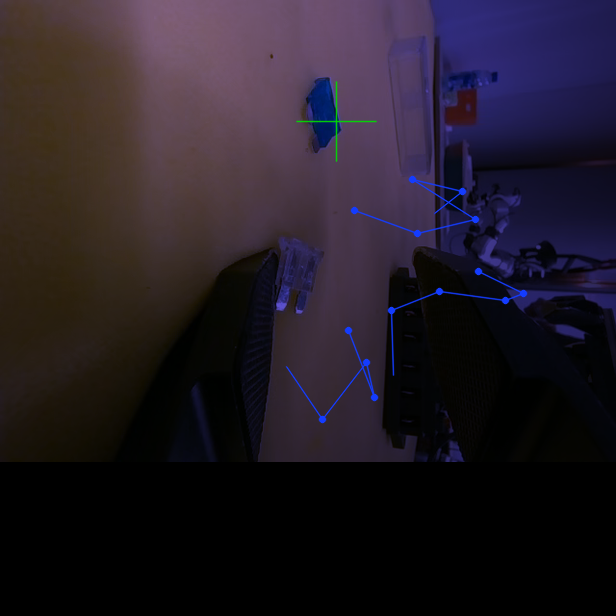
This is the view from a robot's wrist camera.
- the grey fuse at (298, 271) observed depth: 0.105 m
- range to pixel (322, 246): 0.130 m
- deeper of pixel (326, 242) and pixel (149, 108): pixel (326, 242)
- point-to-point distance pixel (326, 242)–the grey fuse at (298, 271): 0.032 m
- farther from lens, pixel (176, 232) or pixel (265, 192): pixel (265, 192)
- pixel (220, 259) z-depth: 0.077 m
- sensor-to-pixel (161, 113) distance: 0.063 m
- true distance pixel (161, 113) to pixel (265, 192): 0.036 m
